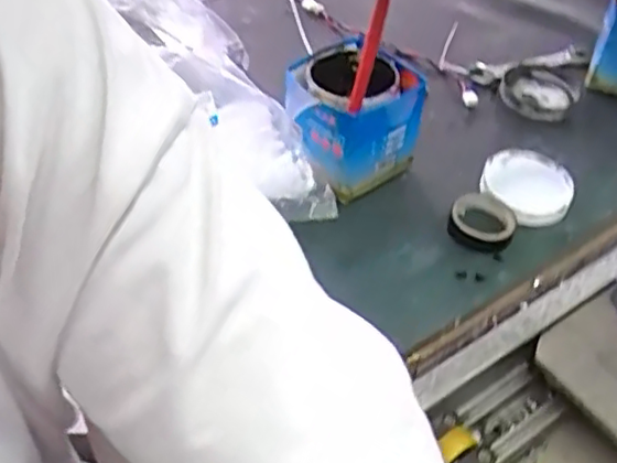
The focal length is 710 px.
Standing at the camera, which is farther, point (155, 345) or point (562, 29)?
point (562, 29)

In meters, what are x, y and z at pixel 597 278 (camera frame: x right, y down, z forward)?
(0.248, 0.040, 0.598)

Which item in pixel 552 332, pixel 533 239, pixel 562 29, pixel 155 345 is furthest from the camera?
pixel 562 29

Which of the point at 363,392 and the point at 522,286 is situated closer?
the point at 363,392

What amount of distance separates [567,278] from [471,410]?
14.8cm

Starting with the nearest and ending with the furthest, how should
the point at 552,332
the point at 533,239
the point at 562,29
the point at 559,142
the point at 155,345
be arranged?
the point at 155,345 → the point at 552,332 → the point at 533,239 → the point at 559,142 → the point at 562,29

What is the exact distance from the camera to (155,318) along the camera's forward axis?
221mm

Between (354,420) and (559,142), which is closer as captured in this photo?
(354,420)

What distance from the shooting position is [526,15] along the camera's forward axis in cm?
88.4

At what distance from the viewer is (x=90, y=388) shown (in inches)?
9.42

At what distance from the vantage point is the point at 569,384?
535 mm

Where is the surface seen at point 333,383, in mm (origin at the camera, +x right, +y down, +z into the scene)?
(8, 49, 232)

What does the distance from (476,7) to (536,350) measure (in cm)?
51.0

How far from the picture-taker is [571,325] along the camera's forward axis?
22.47 inches

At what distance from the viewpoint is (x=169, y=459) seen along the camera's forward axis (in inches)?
9.41

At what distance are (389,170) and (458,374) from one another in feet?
0.708

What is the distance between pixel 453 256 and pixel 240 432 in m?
0.417

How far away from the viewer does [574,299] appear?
23.15 inches

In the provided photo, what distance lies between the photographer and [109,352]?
229 millimetres

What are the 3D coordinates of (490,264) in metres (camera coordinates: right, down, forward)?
(0.158, 0.028, 0.610)

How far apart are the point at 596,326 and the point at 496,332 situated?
0.086m

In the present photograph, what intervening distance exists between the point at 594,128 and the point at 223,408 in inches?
24.64

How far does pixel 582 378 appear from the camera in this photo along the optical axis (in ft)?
1.756
